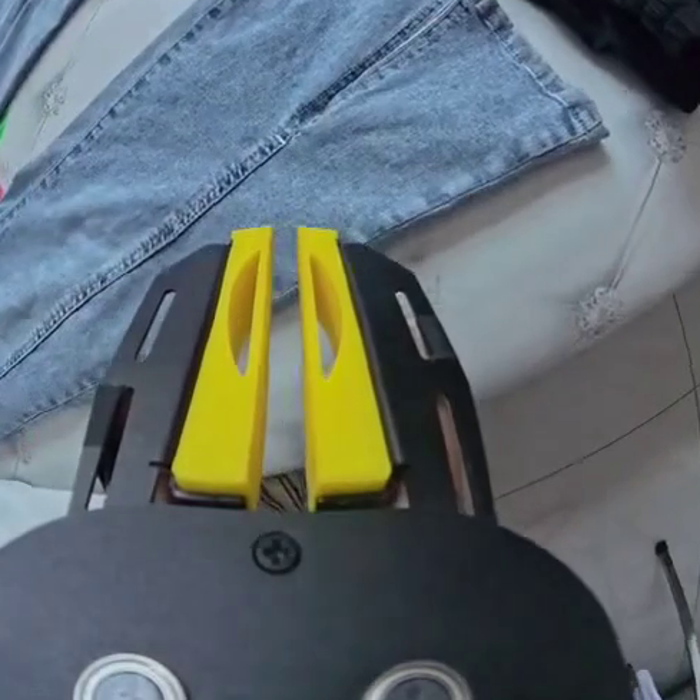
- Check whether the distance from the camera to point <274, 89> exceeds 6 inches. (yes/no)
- yes
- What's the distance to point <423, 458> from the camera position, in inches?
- 2.8 inches
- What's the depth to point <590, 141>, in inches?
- 7.0 inches
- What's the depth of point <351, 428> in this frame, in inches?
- 2.9 inches
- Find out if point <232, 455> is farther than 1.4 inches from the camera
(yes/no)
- yes
